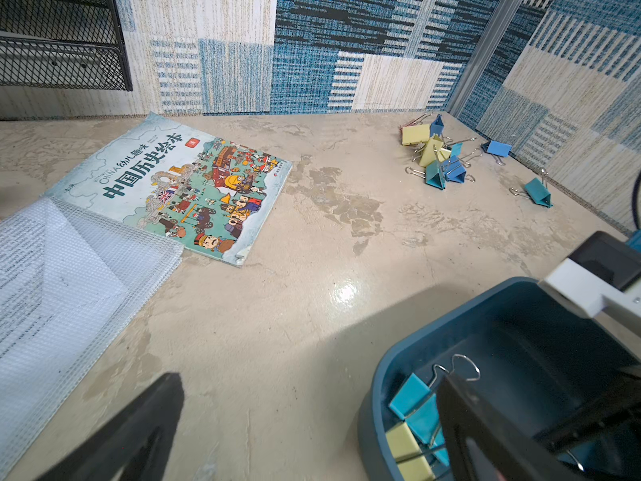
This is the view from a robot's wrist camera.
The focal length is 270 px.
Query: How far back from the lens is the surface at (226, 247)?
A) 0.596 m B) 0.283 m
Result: B)
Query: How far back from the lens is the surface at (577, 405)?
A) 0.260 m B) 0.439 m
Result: A)
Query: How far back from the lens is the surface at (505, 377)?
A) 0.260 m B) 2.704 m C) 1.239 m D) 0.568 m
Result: A)
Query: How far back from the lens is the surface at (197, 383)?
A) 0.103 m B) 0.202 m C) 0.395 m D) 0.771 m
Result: B)
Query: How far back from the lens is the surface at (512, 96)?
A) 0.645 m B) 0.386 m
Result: A)
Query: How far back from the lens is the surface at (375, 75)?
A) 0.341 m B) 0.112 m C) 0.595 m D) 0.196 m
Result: C)
